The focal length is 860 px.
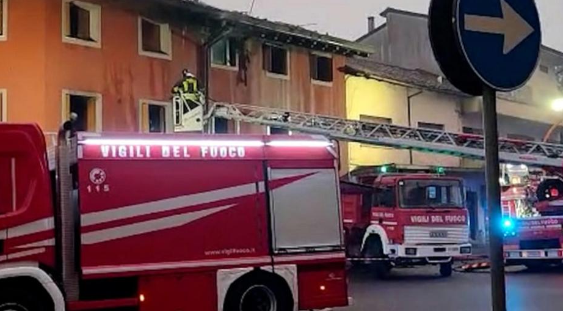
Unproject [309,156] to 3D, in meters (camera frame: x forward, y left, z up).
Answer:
(9.96, -0.32, -0.01)

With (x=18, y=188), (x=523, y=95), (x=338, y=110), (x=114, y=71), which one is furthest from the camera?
(x=523, y=95)

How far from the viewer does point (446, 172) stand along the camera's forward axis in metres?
21.6

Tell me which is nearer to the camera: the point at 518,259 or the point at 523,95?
the point at 518,259

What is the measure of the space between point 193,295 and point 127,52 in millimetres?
10265

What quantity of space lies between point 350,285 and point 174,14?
7.45m

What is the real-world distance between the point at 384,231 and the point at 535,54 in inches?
587

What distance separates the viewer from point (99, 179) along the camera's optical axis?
28.4ft

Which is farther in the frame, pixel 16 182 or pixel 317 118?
pixel 317 118

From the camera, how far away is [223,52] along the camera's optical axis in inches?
808

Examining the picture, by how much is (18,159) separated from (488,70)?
21.1ft

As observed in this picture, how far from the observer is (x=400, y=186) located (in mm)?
17496

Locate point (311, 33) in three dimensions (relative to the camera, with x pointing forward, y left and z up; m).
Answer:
(21.83, -0.76, 3.09)

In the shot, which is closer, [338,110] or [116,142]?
[116,142]

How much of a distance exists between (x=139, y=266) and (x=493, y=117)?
6.64m

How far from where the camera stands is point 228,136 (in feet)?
31.4

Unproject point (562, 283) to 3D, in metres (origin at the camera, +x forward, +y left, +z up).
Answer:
(15.08, -4.83, -2.20)

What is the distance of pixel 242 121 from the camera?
1872 centimetres

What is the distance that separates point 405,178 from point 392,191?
358 millimetres

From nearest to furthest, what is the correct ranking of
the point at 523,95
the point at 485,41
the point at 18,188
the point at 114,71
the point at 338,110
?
the point at 485,41 < the point at 18,188 < the point at 114,71 < the point at 338,110 < the point at 523,95

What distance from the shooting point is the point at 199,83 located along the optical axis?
19.5 m

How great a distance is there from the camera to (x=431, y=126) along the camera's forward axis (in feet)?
86.2

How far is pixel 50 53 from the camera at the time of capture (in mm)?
16695
